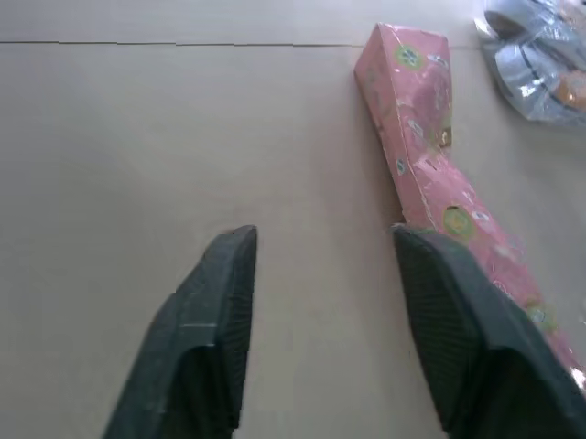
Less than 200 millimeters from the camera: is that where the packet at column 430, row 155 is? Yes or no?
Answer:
No
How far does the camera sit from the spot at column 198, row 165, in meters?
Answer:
Looking through the camera, the spot at column 198, row 165 is about 0.200 meters away.
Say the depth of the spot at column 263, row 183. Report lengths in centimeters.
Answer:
The distance from the camera to the spot at column 263, row 183 is 21.5 centimeters.
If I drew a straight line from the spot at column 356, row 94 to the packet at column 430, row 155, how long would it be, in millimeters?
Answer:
The distance separating the spot at column 356, row 94 and the packet at column 430, row 155 is roughly 87 millimeters.
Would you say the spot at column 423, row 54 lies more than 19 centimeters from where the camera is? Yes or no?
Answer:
Yes
